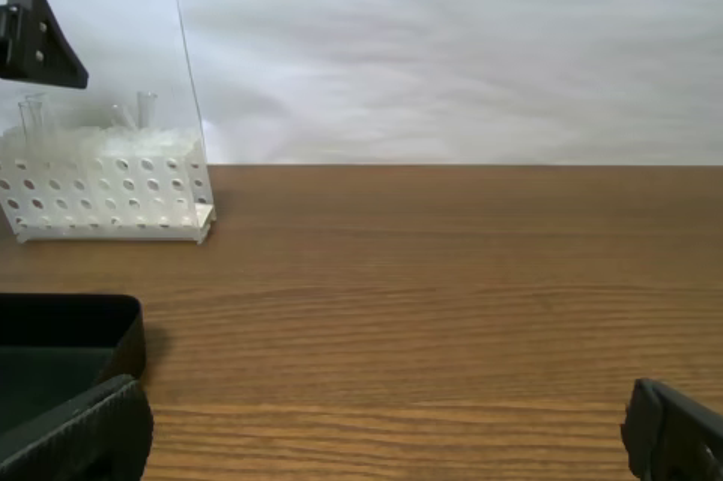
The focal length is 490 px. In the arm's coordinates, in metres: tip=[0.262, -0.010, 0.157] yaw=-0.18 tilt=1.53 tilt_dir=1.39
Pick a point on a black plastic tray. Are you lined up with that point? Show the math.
Black plastic tray: pixel (12, 352)
Where the gripper would land if lowered straight down: below the image
Error right in the image ≈ -0.260 m
Error up in the image ≈ 0.182 m
Image right, in the arm's axes = (cos(yaw), sin(yaw)) = (cos(-0.18), sin(-0.18)) = (0.984, -0.179)
Image up, in the arm's axes = (-sin(yaw), cos(yaw)) = (0.179, 0.984)
Move = error right × image right + error up × image up = -0.260 × (0.984, -0.179) + 0.182 × (0.179, 0.984) = (-0.223, 0.226) m
Target = tip + move = (0.262, -0.010) + (-0.223, 0.226) = (0.039, 0.216) m
Length of the move = √((-0.223)² + 0.226²) = 0.317 m
Lined up (within 0.02 m)? 0.317 ≥ 0.02, so no
